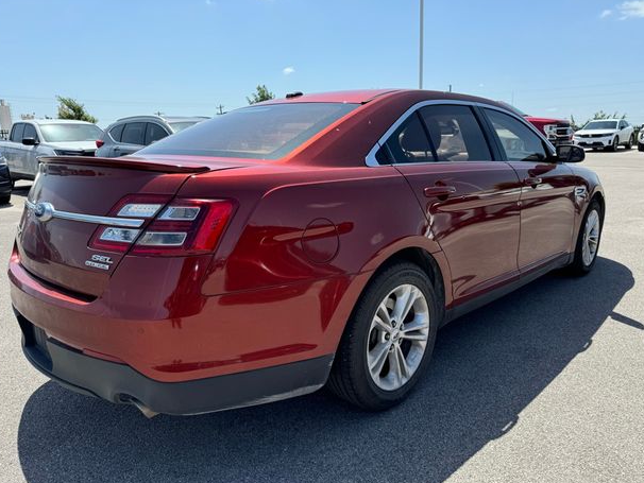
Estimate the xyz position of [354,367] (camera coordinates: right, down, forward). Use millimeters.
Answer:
(148, 578, 2419)

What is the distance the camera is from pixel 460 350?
134 inches

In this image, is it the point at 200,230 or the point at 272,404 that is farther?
the point at 272,404

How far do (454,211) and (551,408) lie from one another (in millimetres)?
1128

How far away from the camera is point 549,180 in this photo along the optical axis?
3980mm

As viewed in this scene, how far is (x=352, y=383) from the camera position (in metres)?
2.45

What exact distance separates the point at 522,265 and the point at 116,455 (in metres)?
2.80

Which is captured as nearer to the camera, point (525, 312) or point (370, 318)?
point (370, 318)

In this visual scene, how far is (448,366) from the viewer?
3180 mm

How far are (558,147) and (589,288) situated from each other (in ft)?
4.20

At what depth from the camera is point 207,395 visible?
6.69 ft

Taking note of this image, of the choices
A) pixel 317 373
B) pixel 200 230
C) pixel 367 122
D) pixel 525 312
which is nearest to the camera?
pixel 200 230

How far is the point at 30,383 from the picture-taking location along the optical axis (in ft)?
9.94

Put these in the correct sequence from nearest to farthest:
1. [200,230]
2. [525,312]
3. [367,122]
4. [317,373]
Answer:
[200,230]
[317,373]
[367,122]
[525,312]

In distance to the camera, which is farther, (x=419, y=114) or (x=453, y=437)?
(x=419, y=114)

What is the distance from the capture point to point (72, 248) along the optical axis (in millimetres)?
2129

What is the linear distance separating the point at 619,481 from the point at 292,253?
1.61m

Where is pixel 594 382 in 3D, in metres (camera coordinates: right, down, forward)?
(1.53, 0.79, 2.96)

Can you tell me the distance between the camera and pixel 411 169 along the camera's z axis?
9.03ft

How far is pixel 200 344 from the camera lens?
1965mm

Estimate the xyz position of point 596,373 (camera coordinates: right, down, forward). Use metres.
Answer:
(1.60, 0.77, 3.07)

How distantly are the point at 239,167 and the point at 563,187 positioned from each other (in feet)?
9.89

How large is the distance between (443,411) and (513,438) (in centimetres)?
36
